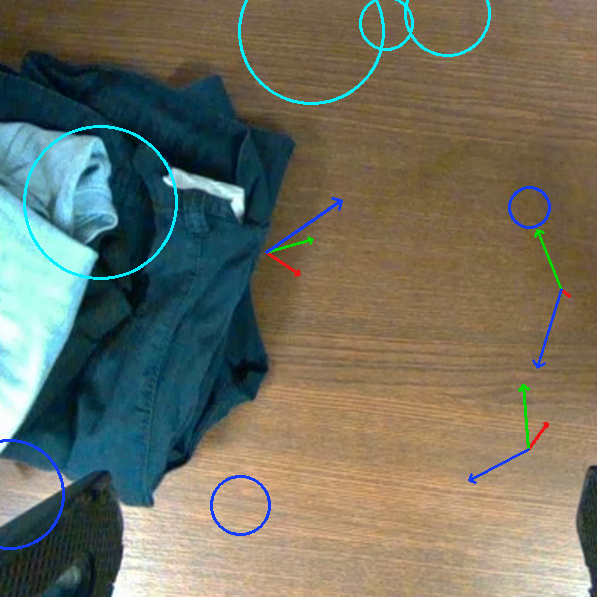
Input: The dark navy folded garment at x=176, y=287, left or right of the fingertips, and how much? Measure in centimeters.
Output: 9.9 centimetres left
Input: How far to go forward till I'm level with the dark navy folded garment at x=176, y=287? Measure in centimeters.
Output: approximately 20.6 centimetres
